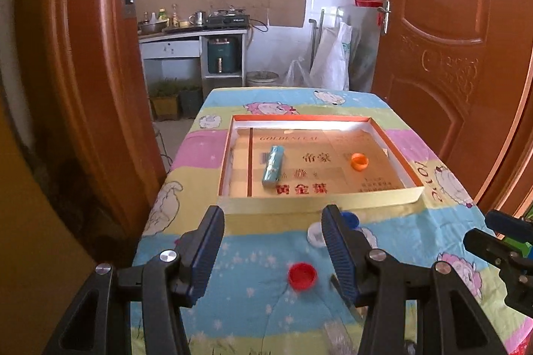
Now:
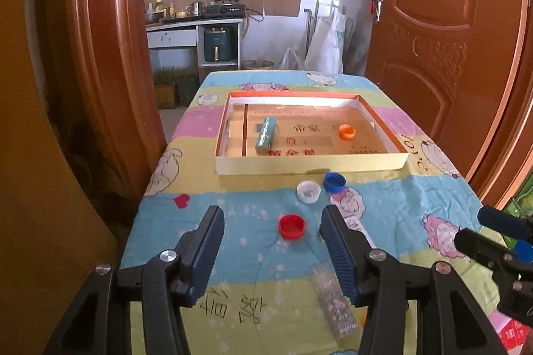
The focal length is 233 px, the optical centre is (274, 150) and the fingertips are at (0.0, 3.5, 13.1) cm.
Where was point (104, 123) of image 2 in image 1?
[90, 149]
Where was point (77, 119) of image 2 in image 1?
[64, 155]
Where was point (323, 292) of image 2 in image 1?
[334, 347]
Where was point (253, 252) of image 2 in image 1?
[260, 303]
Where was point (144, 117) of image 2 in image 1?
[138, 145]
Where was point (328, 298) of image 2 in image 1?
[339, 353]
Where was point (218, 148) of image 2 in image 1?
[222, 181]
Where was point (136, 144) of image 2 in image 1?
[131, 176]
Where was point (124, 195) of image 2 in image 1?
[119, 239]
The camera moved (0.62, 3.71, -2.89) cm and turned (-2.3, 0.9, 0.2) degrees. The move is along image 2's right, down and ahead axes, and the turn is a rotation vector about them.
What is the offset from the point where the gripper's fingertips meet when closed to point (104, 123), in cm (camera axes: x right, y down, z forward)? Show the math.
Same point in image 1: (90, 149)
Lens distortion: too large to triangulate
Depth by eye ≈ 21.2 cm
Right of the camera ≈ -19.4 cm
Down from the camera ≈ -3.1 cm
From the fingertips = (right, down, depth) - fingertips = (-19.4, -3.1, 21.2) - (0.0, 3.5, 13.1) = (-19.4, -6.6, 8.1) cm
Would the fingertips close on that exact spot? no
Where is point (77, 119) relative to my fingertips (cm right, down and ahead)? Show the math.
Same point in image 1: (64, 155)
Lens distortion: too large to triangulate
Depth by eye ≈ 19.0 cm
Right of the camera ≈ -22.2 cm
Down from the camera ≈ -3.4 cm
From the fingertips = (right, down, depth) - fingertips = (-22.2, -3.4, 19.0) - (0.0, 3.5, 13.1) = (-22.2, -6.9, 5.9) cm
Would the fingertips close on that exact spot? no
